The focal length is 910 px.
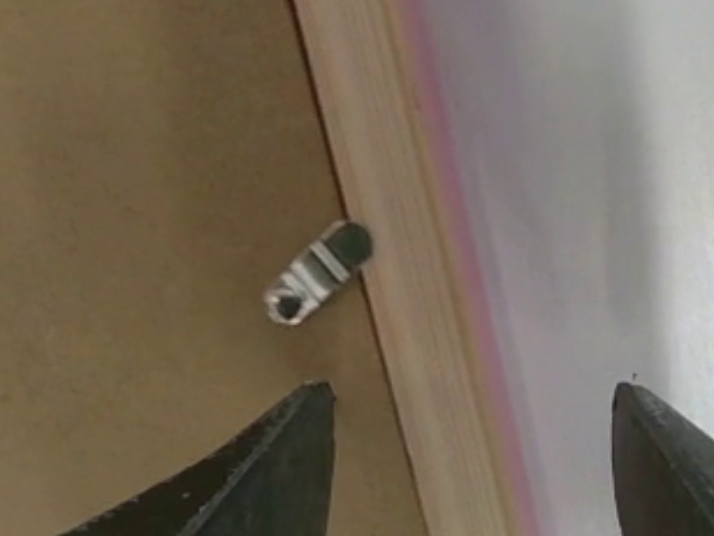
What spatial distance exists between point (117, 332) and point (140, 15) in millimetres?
56

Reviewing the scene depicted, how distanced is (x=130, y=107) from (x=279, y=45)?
0.03 m

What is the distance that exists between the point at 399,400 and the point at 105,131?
70 millimetres

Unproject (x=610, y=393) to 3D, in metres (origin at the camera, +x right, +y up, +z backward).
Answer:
(0.045, -0.022, -0.156)

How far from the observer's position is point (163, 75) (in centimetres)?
16.2

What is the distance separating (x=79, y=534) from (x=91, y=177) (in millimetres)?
90

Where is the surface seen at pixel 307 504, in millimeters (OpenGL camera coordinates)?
(-7, -32, -124)

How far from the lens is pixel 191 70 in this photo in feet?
0.53

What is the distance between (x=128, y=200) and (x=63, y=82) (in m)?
0.02

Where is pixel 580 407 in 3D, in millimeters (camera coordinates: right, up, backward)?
(40, -25, -159)

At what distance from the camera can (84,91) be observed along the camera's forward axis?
0.542 feet

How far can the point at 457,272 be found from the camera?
155 millimetres

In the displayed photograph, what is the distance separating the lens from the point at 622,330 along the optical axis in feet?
0.51

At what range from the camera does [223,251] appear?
165 mm

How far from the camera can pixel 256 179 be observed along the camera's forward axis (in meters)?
0.16

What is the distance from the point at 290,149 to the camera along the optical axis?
6.28 inches

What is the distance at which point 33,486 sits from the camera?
17.9cm

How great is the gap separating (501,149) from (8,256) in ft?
0.30
